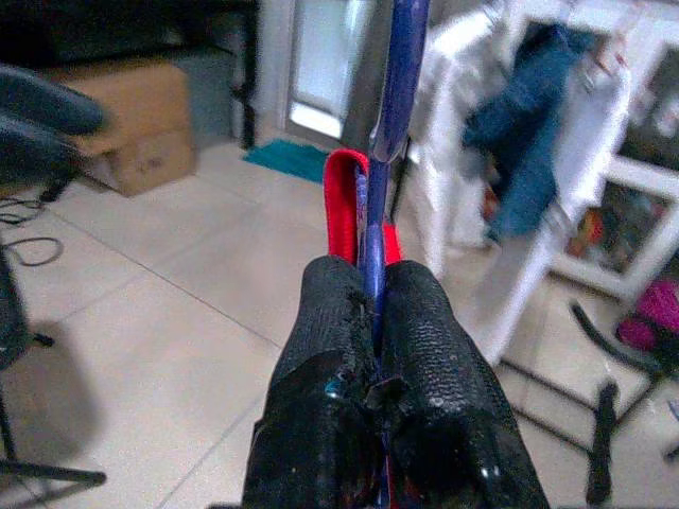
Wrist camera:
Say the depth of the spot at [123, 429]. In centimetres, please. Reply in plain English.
The spot at [123, 429] lies at roughly 87.7 centimetres from the camera.

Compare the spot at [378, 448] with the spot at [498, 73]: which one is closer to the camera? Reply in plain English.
Comparing the spot at [378, 448] with the spot at [498, 73], the nearer to the camera is the spot at [378, 448].

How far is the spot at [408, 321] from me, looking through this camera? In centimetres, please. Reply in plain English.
The spot at [408, 321] is at a depth of 7.1 centimetres.

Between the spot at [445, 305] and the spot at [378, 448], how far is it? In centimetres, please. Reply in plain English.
The Euclidean distance from the spot at [378, 448] to the spot at [445, 305] measures 2.8 centimetres.

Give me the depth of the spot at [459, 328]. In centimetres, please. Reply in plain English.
The distance from the camera to the spot at [459, 328] is 7.2 centimetres.

